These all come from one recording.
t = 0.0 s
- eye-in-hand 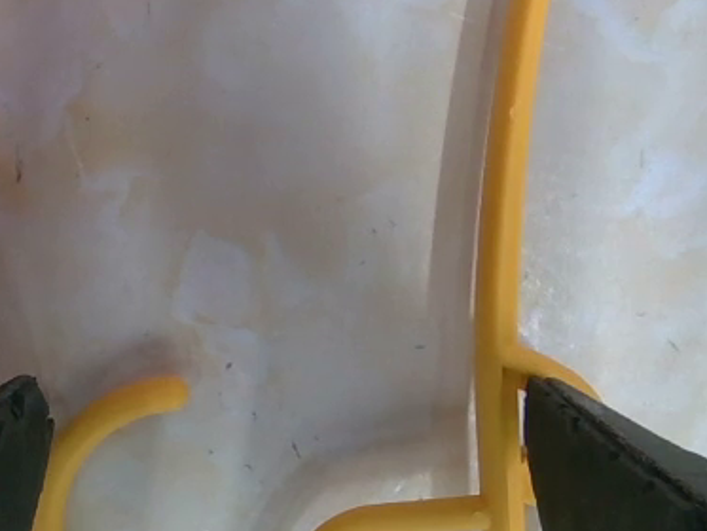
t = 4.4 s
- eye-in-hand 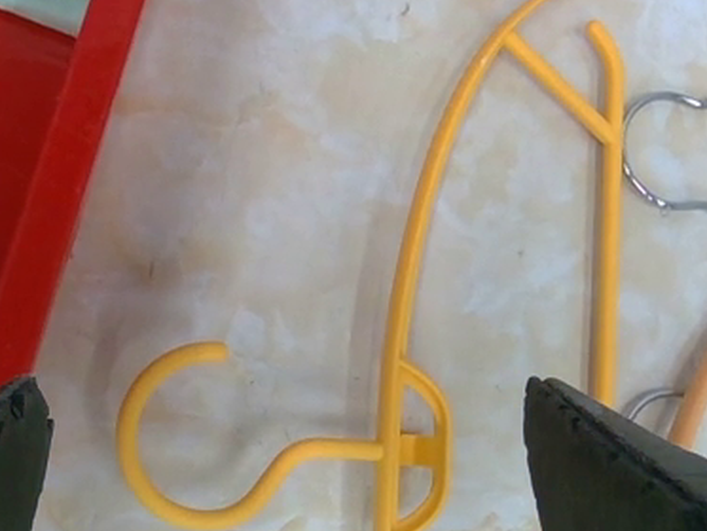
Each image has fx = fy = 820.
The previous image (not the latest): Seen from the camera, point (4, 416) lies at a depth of 0.12 m.
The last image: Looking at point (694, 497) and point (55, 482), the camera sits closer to point (694, 497).
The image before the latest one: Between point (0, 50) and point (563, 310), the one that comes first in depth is point (0, 50).
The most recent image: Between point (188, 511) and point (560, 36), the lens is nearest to point (188, 511).
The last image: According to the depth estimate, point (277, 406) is 0.29 m from the camera.
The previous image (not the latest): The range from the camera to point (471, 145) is 0.16 m.
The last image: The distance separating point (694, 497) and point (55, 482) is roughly 0.22 m.
